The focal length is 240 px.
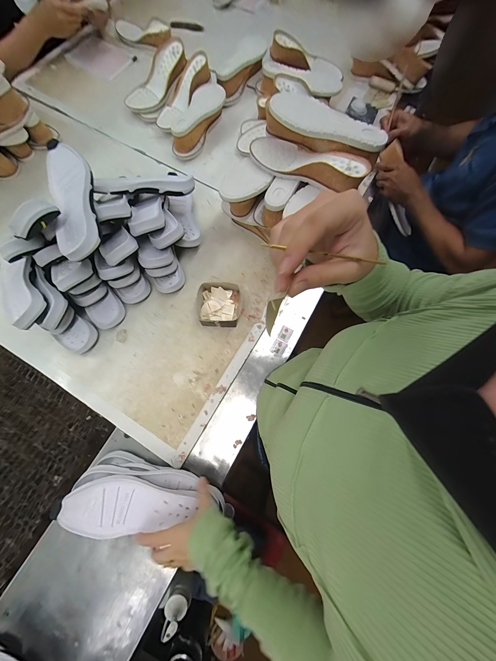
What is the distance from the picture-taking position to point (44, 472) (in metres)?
0.521

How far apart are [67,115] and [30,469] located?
3.463 ft

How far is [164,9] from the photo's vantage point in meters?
0.940

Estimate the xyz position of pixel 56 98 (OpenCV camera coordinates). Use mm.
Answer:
(-642, -777, 790)

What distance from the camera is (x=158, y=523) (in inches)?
16.02

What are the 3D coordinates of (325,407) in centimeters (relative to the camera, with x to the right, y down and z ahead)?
(7.5, 7.4, 22.8)

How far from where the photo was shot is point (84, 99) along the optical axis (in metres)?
0.792

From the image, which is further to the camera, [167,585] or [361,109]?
[361,109]

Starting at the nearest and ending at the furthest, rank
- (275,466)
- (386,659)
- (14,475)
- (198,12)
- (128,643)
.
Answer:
1. (386,659)
2. (275,466)
3. (128,643)
4. (14,475)
5. (198,12)

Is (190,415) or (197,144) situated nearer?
(190,415)

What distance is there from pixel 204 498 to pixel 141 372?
29.3 centimetres

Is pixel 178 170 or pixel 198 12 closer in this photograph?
pixel 178 170

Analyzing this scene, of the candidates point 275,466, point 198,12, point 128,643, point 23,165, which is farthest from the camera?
point 198,12

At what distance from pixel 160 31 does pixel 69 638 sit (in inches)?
63.72

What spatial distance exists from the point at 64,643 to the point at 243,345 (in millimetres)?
647

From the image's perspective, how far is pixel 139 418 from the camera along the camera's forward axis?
52.2 cm

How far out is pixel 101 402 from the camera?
1.730 feet

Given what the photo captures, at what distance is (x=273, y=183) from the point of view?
1.730 ft

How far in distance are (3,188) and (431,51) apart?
1387 mm

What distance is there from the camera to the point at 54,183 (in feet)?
1.516

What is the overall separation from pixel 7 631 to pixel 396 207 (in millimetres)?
1315

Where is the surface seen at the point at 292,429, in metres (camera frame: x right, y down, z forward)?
(0.047, 0.104, 0.248)

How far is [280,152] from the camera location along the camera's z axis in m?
0.542
